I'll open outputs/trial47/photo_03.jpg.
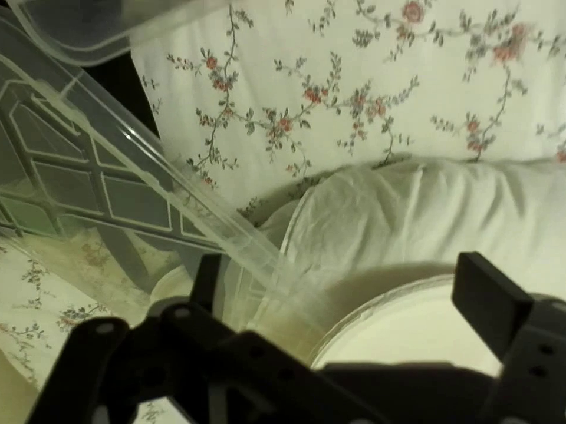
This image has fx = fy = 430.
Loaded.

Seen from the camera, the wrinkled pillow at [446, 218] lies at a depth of 17.7 inches.
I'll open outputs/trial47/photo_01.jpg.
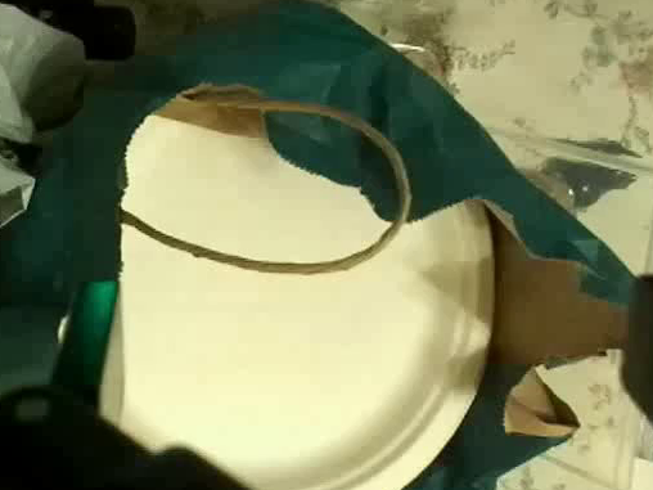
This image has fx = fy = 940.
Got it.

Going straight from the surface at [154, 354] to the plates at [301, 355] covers 3.2 inches.
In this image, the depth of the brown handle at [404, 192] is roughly 16.4 inches.
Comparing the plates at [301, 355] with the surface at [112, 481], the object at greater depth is the plates at [301, 355].
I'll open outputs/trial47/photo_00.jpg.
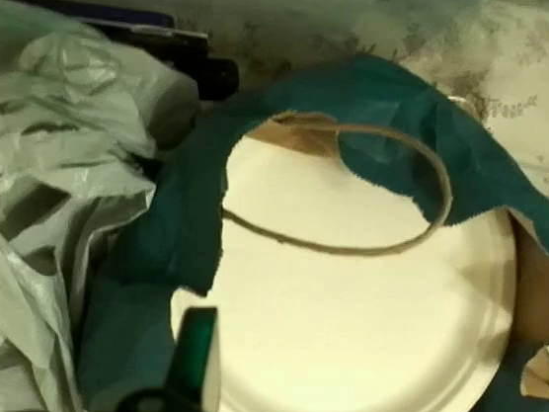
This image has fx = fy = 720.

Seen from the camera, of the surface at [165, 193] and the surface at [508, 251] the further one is the surface at [508, 251].
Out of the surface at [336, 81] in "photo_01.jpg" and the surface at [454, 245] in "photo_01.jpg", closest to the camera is the surface at [336, 81] in "photo_01.jpg".
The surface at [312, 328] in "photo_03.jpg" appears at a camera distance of 18.4 inches.
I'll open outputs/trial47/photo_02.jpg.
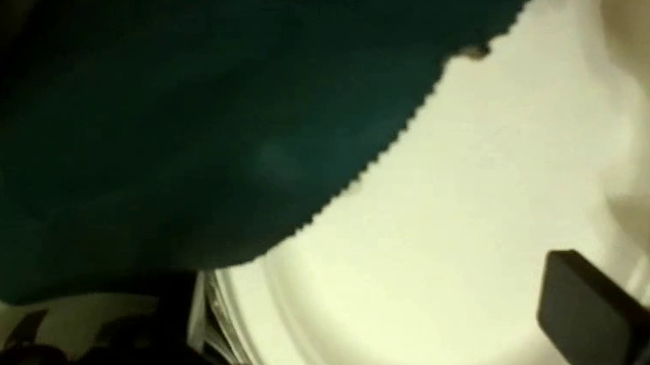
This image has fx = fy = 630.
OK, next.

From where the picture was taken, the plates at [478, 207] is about 10.2 inches away.
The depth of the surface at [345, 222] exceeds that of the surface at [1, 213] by 4.1 inches.
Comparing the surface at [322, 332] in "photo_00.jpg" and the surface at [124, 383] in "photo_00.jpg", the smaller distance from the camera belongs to the surface at [124, 383] in "photo_00.jpg".
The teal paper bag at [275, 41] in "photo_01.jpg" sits 17.5 inches from the camera.
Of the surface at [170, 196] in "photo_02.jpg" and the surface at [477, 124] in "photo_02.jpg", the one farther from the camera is the surface at [477, 124] in "photo_02.jpg".
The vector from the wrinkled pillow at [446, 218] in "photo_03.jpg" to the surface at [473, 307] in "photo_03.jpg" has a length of 12.5 inches.
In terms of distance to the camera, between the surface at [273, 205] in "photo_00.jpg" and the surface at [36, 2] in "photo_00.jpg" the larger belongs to the surface at [36, 2] in "photo_00.jpg".
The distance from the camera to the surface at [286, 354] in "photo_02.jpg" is 7.8 inches.
